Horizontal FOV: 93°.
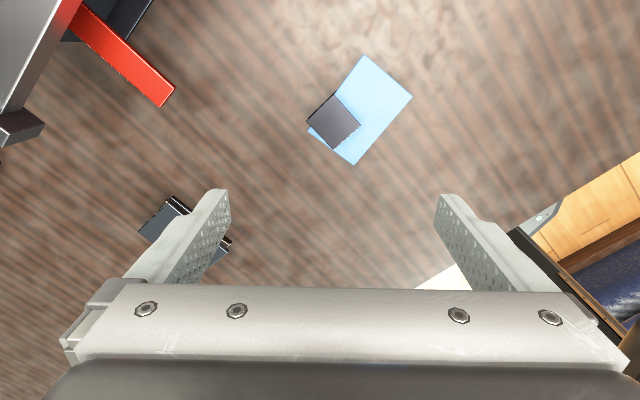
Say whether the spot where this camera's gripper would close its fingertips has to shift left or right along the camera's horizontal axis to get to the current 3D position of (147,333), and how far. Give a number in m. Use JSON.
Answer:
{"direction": "left", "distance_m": 0.043}

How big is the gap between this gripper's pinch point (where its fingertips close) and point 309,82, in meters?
0.312

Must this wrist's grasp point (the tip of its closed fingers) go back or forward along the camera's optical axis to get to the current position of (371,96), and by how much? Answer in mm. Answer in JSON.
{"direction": "forward", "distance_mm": 261}

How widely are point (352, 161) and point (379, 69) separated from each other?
135mm

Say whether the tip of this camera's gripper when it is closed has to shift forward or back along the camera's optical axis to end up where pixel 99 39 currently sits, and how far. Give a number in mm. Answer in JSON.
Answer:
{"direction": "forward", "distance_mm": 134}

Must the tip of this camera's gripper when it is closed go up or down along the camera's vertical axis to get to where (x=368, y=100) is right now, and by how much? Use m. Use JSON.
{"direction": "up", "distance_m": 0.145}

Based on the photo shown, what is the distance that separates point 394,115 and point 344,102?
2.94 inches

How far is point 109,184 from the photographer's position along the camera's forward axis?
50.8 centimetres

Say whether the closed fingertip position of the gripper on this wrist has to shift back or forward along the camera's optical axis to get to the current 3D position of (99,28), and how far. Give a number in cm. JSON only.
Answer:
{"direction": "forward", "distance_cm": 13.0}

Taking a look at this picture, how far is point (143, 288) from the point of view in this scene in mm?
75

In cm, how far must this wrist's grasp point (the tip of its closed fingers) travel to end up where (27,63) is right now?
28.9

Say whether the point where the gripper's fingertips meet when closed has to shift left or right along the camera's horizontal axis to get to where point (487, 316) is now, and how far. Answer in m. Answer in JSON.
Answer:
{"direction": "right", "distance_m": 0.031}

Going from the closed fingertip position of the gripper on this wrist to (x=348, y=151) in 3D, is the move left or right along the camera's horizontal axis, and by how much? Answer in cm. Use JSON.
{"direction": "right", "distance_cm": 3.7}

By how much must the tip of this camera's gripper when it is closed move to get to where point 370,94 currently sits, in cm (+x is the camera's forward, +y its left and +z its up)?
(26.0, -6.4, 15.2)

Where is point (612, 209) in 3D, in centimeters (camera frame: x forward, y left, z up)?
(134.2, -129.7, -4.2)

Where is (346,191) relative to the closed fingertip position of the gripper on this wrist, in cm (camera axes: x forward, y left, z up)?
(33.7, -3.7, 1.8)

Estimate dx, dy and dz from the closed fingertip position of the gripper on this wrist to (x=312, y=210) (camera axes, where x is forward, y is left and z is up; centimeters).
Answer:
(35.6, 2.0, -1.4)

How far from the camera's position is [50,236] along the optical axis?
0.561 metres

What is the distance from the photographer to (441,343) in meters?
0.062

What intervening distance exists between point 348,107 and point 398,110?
2.82 inches
